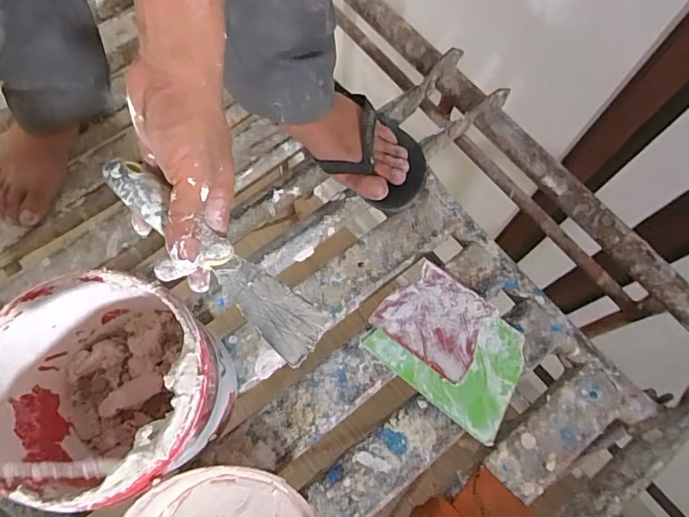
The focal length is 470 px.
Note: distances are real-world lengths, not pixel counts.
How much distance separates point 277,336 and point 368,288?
0.921ft

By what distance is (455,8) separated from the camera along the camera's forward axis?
3.401ft

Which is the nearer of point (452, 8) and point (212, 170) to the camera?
point (212, 170)

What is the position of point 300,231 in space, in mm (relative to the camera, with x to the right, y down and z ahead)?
(-57, -35, 595)

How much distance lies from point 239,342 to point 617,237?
19.85 inches

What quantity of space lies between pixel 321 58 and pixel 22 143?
40.7cm

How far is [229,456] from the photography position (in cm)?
50.3

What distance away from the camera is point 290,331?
1.038 ft

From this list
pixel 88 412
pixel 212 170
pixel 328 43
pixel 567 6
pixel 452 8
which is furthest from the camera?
pixel 452 8

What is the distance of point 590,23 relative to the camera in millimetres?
737

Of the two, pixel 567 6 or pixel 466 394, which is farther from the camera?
pixel 567 6

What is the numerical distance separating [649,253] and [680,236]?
0.655 metres

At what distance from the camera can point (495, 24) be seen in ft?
3.095

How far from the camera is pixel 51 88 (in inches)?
22.21

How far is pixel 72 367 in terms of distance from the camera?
1.565ft

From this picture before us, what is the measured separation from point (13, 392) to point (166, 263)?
21.6cm

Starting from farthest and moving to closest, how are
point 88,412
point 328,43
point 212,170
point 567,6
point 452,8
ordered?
point 452,8, point 567,6, point 328,43, point 88,412, point 212,170

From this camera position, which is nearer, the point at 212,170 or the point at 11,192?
the point at 212,170

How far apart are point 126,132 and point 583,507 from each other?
0.727 metres

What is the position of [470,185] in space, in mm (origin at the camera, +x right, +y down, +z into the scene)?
(347, -201, 1294)

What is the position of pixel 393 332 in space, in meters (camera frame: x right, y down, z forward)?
(0.057, 0.088, 0.555)

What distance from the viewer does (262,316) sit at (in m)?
0.312

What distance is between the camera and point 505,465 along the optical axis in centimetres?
51.7
